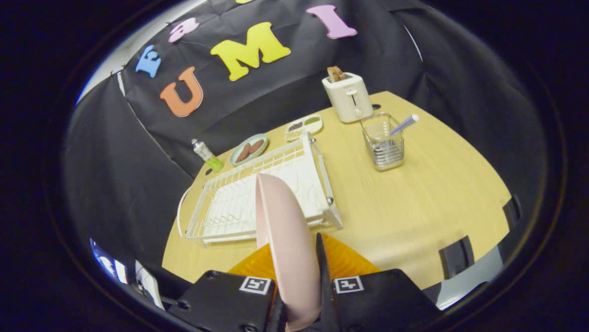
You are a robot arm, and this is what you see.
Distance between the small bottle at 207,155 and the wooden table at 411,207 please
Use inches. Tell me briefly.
roughly 30.5 inches

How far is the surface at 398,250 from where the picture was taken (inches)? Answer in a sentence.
It's roughly 7.2 inches from the lens.

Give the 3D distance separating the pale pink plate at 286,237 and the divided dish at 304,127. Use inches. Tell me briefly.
24.2 inches

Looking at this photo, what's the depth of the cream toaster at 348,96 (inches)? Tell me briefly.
About 17.5 inches from the camera.

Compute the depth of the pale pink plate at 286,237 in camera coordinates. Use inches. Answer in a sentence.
It's about 3.6 inches away.

